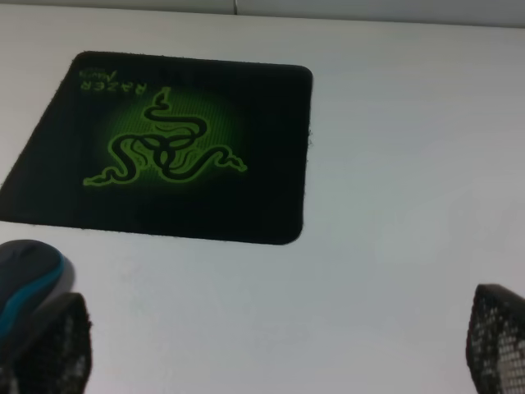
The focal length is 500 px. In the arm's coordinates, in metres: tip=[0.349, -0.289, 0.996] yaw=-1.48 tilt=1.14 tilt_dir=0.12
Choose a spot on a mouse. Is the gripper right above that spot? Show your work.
Mouse: pixel (31, 264)
Spot straight below the gripper: below the image
Offset right in the image ≈ -0.183 m
Offset up in the image ≈ 0.165 m
Image right, in the arm's axes = (cos(yaw), sin(yaw)) = (cos(-1.48), sin(-1.48)) = (0.091, -0.996)
Image up, in the arm's axes = (-sin(yaw), cos(yaw)) = (0.996, 0.091)
Move = offset right · image right + offset up · image up = -0.183 · (0.091, -0.996) + 0.165 · (0.996, 0.091) = (0.148, 0.197) m
Target = tip + move = (0.349, -0.289) + (0.148, 0.197) = (0.497, -0.092) m
Distance to move = √(0.148² + 0.197²) = 0.246 m
Lined up (within 0.02 m)? 0.246 ≥ 0.02, so no
